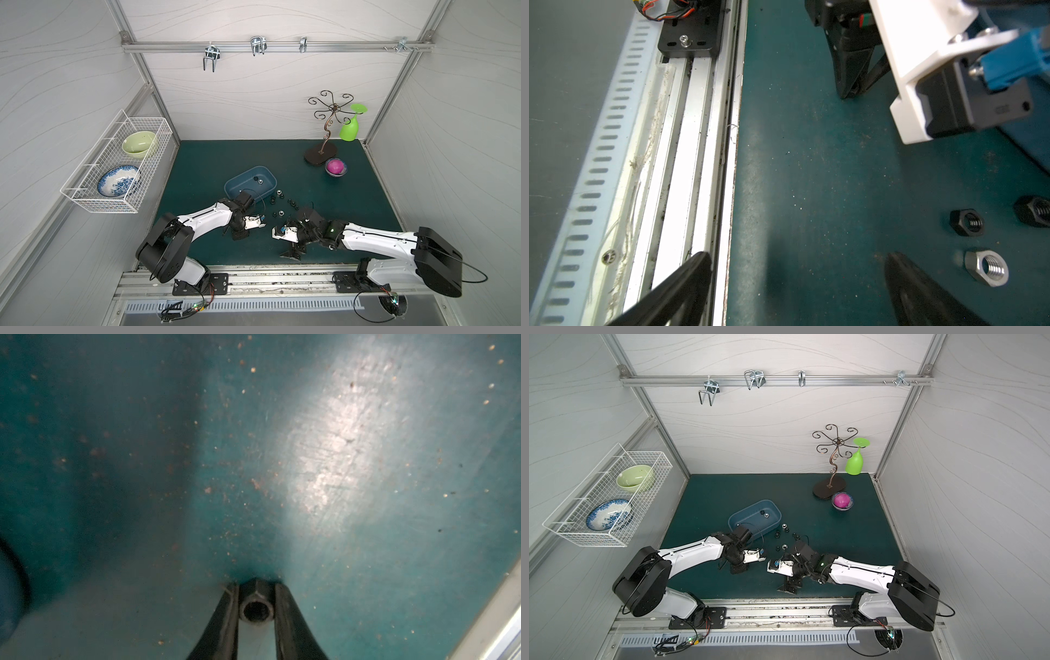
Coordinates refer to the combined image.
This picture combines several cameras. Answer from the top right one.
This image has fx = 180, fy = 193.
In reality, the black nut at x=967, y=221 is 29 mm wide.
The camera sees the aluminium rail at x=698, y=141 at a depth of 191 mm.
